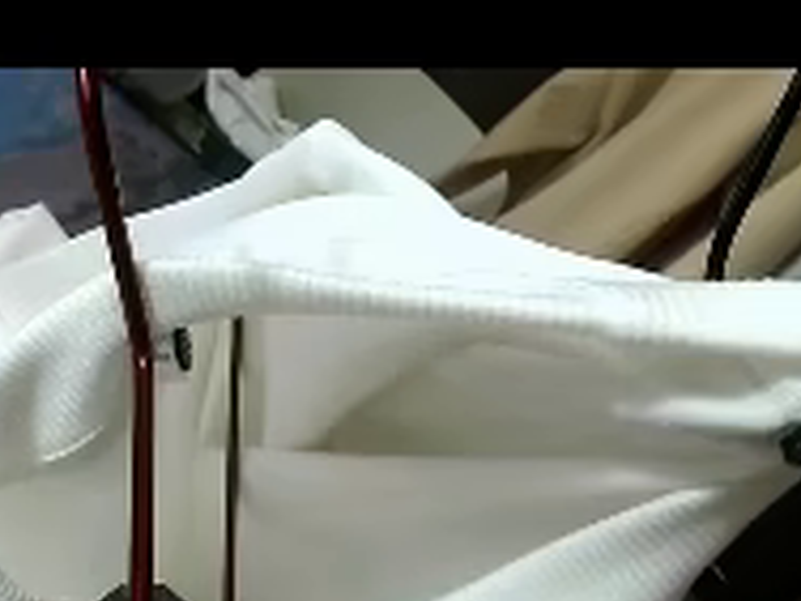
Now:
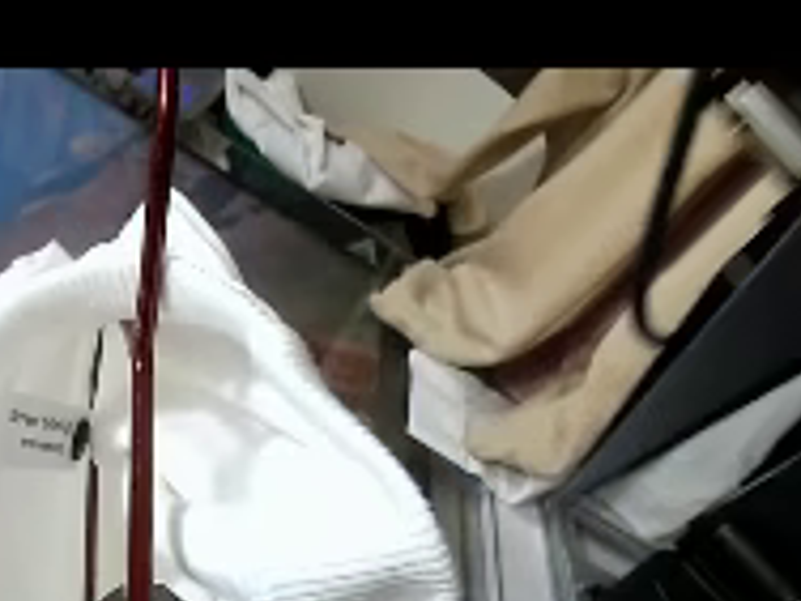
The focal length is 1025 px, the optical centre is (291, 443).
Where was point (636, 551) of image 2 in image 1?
hidden
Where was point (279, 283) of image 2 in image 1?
hidden
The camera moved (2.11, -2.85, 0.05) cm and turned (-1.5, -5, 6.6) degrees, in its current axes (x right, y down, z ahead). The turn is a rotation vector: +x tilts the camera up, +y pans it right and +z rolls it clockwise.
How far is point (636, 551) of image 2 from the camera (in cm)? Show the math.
Same point in image 1: hidden, so can't triangulate
Depth ≈ 74.9 cm
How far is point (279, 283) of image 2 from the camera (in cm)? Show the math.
Same point in image 1: hidden, so can't triangulate
Depth ≈ 77.8 cm
